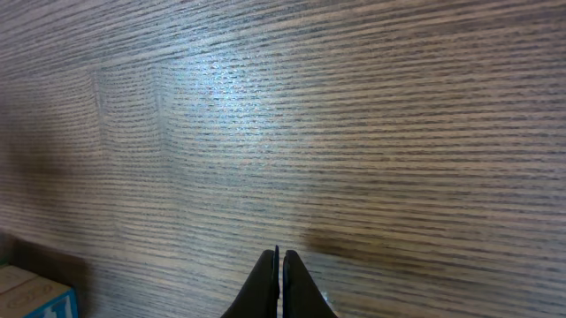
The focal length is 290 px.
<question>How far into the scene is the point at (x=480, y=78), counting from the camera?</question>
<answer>~0.078 metres</answer>
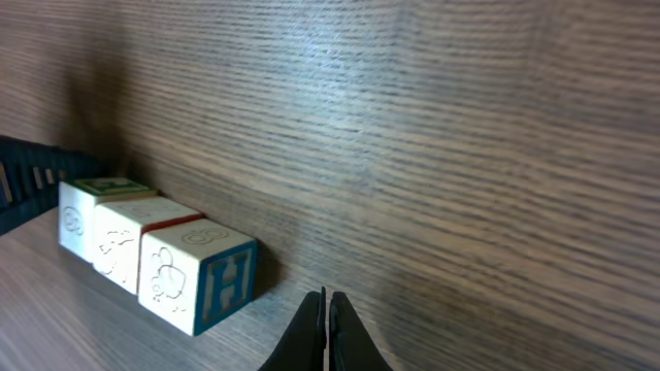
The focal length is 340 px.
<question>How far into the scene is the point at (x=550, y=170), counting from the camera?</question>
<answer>~0.085 metres</answer>
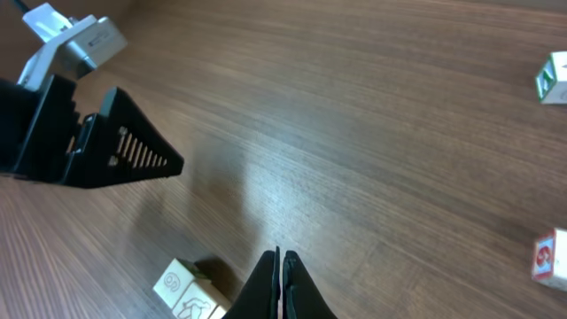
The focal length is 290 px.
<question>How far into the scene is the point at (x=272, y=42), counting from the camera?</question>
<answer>~0.389 metres</answer>
